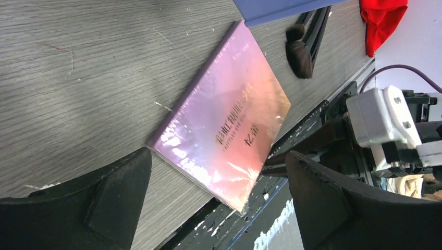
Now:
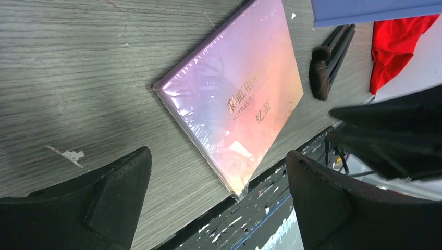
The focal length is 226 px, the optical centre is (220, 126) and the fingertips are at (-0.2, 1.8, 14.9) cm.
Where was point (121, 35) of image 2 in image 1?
[71, 73]
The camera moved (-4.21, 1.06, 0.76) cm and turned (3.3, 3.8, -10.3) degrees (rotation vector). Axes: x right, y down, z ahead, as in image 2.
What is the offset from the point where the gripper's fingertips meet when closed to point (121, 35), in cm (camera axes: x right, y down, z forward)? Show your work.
In image 1: (71, 73)
Lens distortion: small
Without the rotation = (71, 73) rotated by (-3.3, -3.8, 10.3) degrees = (62, 57)
Shift in x = 62 - 121 = -59 px
Pixels from centre = 62 - 220 = -158 px
Depth = (focal length * move right - pixels from centre * move ahead) / shift = (226 * (-4.21) - (-158) * 0.76) / (-59) = (-951.46 - (-120.08)) / (-59) = -831.38 / (-59) = 14.1 cm
Right of the camera = (x - centre x) * depth / focal length = (121 - 220) * 14.1 / 226 = -6.2 cm
Down from the camera = (y - centre y) * depth / focal length = (35 - 126) * 14.1 / 226 = -5.7 cm
Offset = (right, down, depth) - fingertips = (-6.2, -5.7, 14.1) - (-0.2, 1.8, 14.9) = (-6.0, -7.5, -0.8) cm
Between the fingers? no
